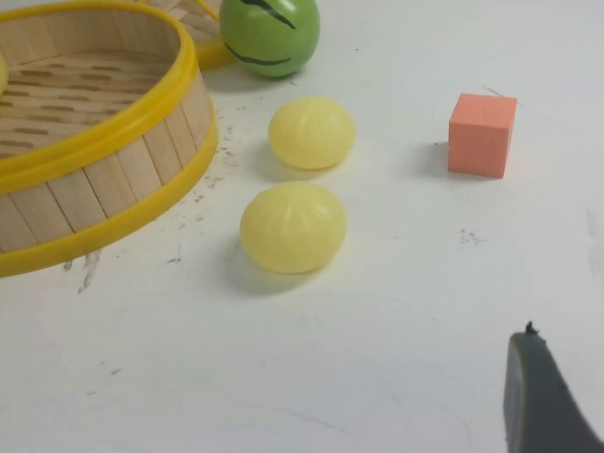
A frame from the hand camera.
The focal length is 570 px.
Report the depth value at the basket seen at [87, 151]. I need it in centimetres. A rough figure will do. Roughly 29 centimetres.
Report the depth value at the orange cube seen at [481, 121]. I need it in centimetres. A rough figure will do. Roughly 33 centimetres.
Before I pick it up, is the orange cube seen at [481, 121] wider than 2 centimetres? Yes
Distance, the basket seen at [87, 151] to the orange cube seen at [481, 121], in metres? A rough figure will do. Around 0.21 metres, point to point.
